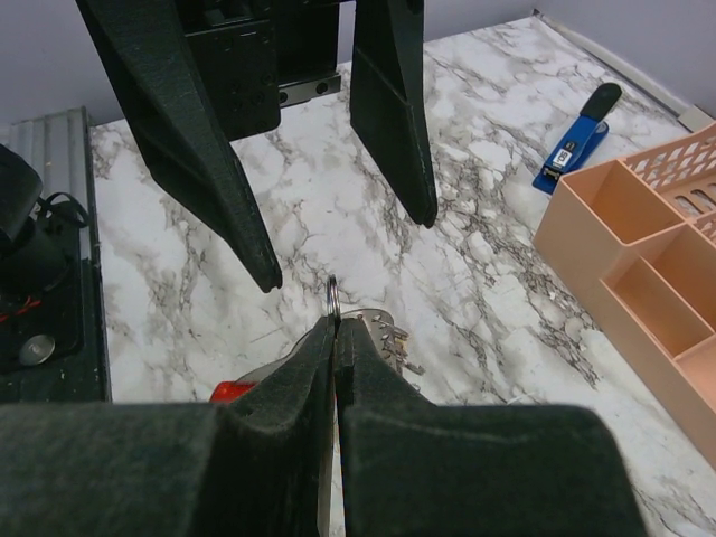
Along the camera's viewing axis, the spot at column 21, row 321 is 0.406 m out.
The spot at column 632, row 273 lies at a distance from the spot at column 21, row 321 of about 0.550 m.
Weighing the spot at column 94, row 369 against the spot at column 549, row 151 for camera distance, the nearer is the spot at column 94, row 369.
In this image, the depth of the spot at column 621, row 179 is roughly 0.389 m.
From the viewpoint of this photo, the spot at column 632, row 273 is 0.371 m away.
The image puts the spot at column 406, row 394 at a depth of 0.082 m.
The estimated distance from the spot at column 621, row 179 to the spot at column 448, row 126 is 0.232 m.
